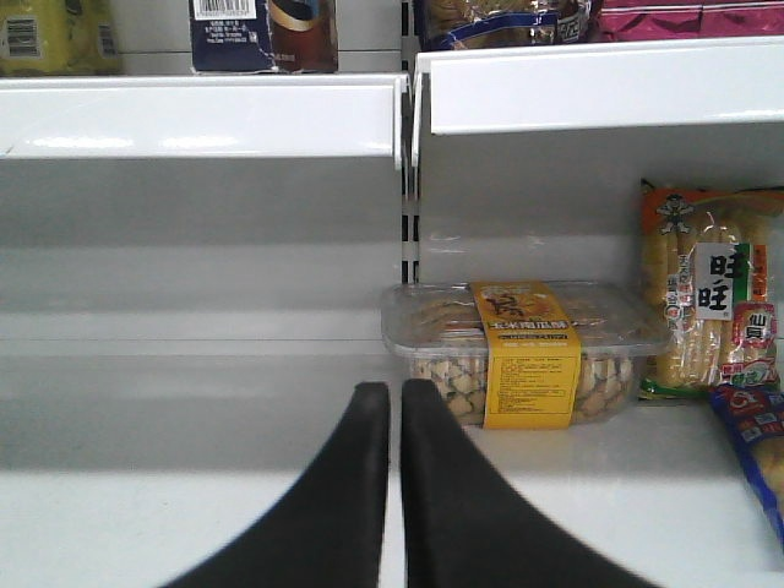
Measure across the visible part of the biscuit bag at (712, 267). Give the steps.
Real span ≈ 17.5 cm
Edges: (712, 190), (712, 385)
Span in the image = 385 − 190 = 195 px
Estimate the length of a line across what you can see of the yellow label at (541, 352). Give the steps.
Real span ≈ 6.9 cm
Edges: (489, 358), (580, 349)
Span in the image = √((580 − 489)² + (358 − 349)²) = 91 px
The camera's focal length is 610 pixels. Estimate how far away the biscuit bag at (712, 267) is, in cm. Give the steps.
Distance from the camera = focal length × real span ÷ span in the image = 610 × 17.5 ÷ 195 = 54.7 cm
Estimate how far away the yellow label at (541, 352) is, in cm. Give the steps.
Distance from the camera = focal length × real span ÷ span in the image = 610 × 6.9 ÷ 91 = 46.3 cm
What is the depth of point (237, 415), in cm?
55.2
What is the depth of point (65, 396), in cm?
59.5
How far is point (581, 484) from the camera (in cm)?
43.9
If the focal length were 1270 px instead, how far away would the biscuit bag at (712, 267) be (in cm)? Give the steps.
Distance from the camera = focal length × real span ÷ span in the image = 1270 × 17.5 ÷ 195 = 114.0 cm
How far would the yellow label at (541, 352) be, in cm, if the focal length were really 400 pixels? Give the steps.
Distance from the camera = focal length × real span ÷ span in the image = 400 × 6.9 ÷ 91 = 30.3 cm
